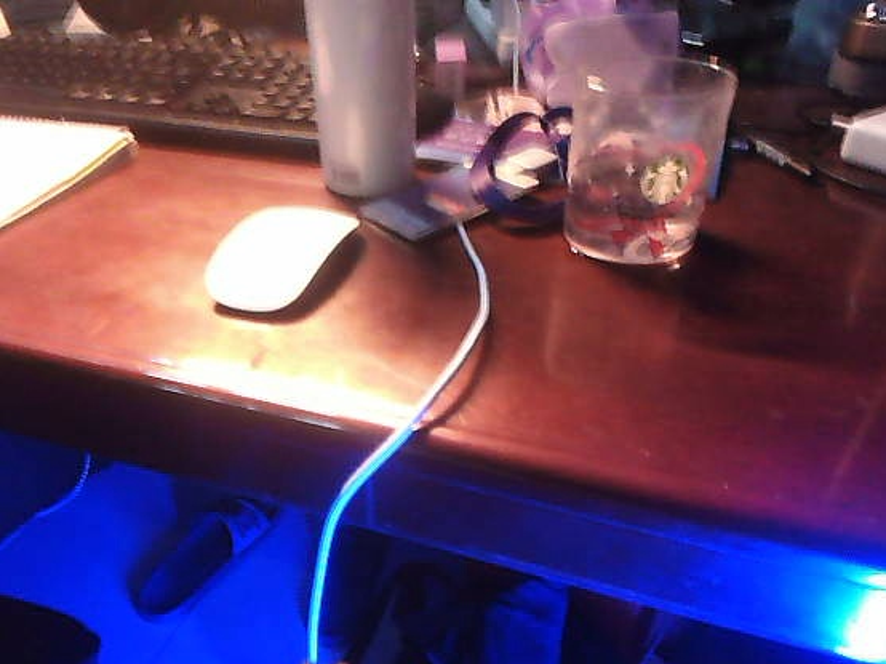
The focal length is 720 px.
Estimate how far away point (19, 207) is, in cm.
46.1
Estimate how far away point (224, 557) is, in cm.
115.6
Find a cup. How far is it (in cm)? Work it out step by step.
Position in the image: (650, 116)
Endpoints: (638, 263), (659, 57)
Apparent span = √((659 − 638)² + (263 − 57)²) = 207 px
Real span ≈ 10.8 cm
Depth = focal length × real span / apparent span = 720 × 10.8 / 207 = 37.6 cm
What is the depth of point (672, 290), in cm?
37.8
